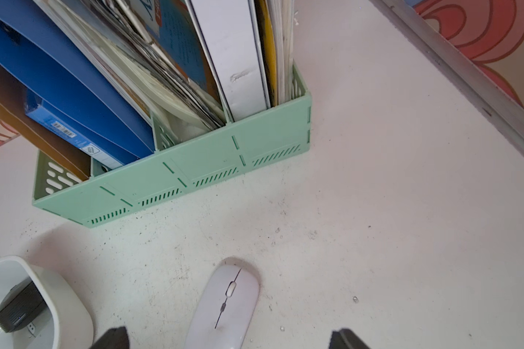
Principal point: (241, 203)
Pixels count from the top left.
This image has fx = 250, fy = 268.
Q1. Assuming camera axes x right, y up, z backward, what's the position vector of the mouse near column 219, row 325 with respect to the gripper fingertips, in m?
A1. (-0.014, -0.064, -0.154)

